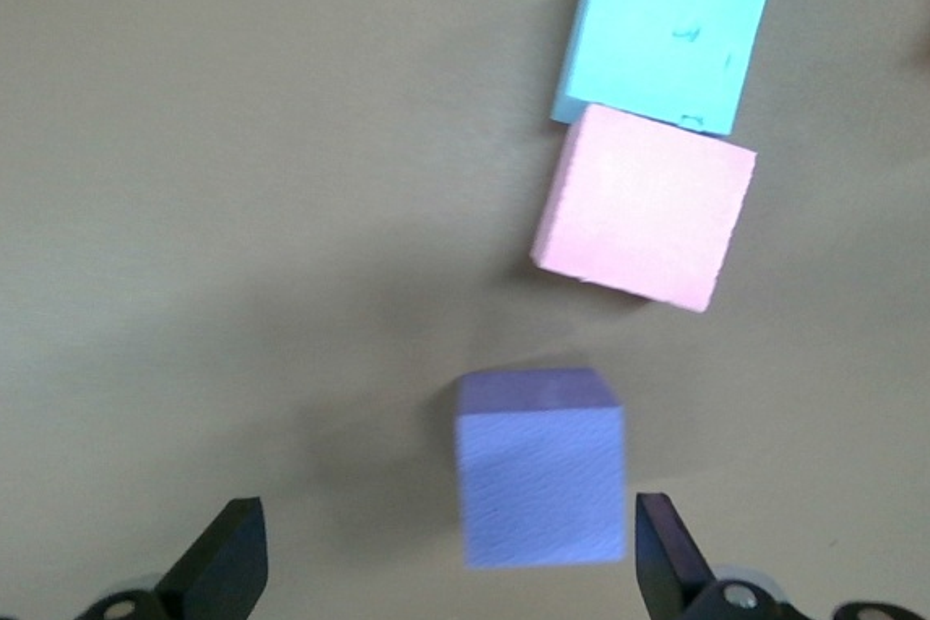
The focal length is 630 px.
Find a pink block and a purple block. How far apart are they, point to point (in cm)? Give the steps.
Pink block: at (646, 206), depth: about 22.3 cm
Purple block: at (541, 489), depth: about 23.1 cm
Offset across the image: about 10.9 cm
Depth offset = 23.1 - 22.3 = 0.8 cm
Total distance = sqrt(offset across the image^2 + depth offset^2) = sqrt(10.9^2 + 0.8^2) = 10.9 cm
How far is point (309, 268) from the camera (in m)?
0.278
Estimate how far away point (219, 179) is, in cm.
27.4
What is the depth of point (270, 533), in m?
0.290
